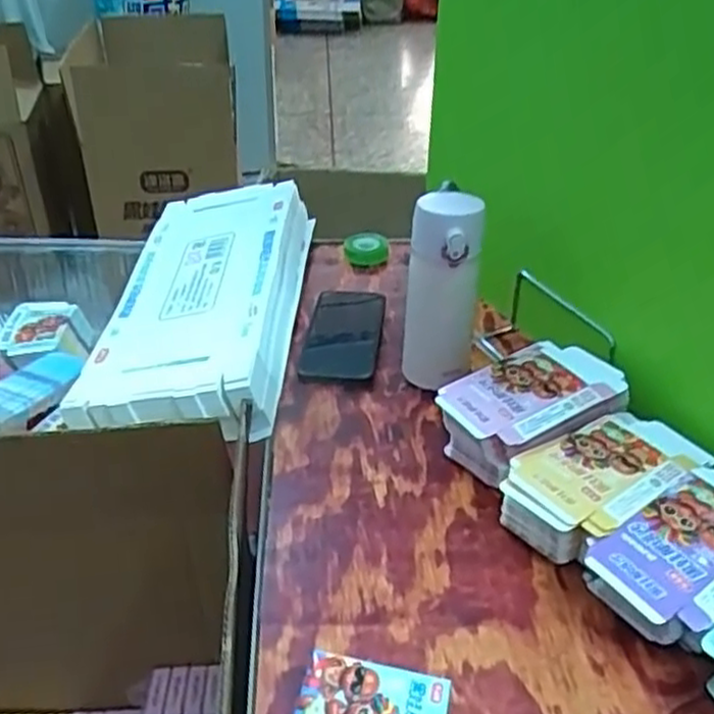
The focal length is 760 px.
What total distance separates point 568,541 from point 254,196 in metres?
0.639

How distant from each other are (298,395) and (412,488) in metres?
0.164

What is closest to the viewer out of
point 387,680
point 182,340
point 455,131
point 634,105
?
point 387,680

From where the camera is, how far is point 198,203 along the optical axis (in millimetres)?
1049

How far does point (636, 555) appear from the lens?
1.729ft

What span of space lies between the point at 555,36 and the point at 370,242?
31.7cm

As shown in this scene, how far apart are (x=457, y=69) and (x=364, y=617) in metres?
0.604

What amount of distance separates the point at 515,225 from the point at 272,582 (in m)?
0.646

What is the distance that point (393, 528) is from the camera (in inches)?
24.49

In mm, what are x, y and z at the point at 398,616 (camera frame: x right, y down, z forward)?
(30, 187, 551)

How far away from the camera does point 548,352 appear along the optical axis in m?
0.696

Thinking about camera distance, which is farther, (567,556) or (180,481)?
(180,481)

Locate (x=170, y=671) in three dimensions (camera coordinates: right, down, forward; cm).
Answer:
(-23.6, 39.8, 96.7)

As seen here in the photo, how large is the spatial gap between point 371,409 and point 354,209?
795mm

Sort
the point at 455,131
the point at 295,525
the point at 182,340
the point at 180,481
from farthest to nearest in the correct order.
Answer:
the point at 455,131 → the point at 182,340 → the point at 180,481 → the point at 295,525

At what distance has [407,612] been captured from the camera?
55.4cm

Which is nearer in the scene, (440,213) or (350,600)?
(350,600)

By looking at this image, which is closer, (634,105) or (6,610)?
(6,610)

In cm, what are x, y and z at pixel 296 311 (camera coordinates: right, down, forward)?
(-6.8, -5.1, 85.5)

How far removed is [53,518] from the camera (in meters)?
0.715

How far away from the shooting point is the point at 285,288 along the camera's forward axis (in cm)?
84.7

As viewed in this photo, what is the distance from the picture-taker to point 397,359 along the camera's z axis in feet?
2.600

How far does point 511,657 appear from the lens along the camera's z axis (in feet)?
1.722
